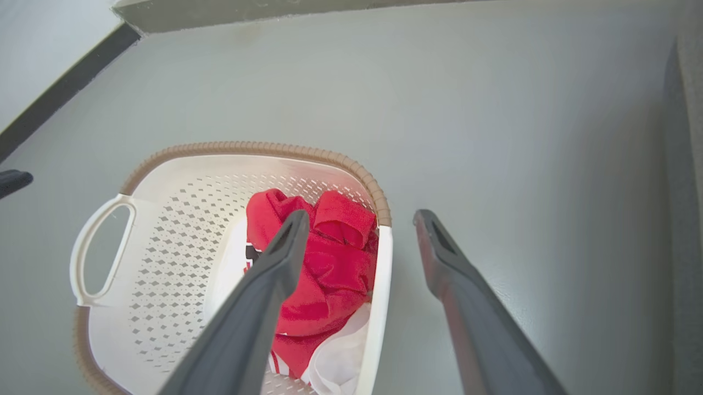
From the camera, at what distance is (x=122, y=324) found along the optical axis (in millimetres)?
261

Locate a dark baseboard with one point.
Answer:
(66, 83)

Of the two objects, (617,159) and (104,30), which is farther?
(104,30)

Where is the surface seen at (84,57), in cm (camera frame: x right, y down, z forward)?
(-69.6, -36.4, 66.4)

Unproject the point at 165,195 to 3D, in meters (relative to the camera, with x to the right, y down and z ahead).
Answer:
(-0.207, -0.001, 0.296)

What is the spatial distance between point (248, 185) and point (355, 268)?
0.159 metres

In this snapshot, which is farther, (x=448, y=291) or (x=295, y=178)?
(x=295, y=178)

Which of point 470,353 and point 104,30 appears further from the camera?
point 104,30

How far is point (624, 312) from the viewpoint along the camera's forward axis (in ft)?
0.731

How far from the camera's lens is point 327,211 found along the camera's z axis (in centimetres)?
24.8

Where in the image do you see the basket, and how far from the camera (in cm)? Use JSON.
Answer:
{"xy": [247, 147], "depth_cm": 25.8}

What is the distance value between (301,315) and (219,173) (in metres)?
0.181

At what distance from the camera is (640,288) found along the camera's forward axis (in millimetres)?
221

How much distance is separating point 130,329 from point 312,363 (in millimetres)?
195

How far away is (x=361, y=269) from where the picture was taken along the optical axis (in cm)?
26.4

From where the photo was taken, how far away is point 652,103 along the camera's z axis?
0.252m

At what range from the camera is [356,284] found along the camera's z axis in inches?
10.15

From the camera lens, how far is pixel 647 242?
0.224 metres

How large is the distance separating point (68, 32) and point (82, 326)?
785 millimetres
